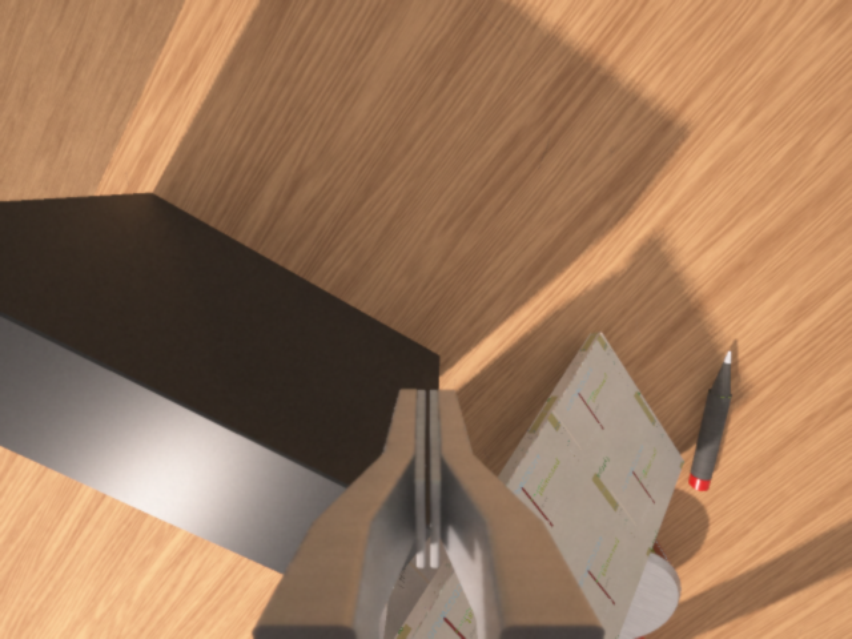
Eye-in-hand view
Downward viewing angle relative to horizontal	71 degrees
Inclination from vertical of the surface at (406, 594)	0 degrees
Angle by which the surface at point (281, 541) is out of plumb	90 degrees
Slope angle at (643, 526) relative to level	44 degrees
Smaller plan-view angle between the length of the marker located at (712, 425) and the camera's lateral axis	89 degrees
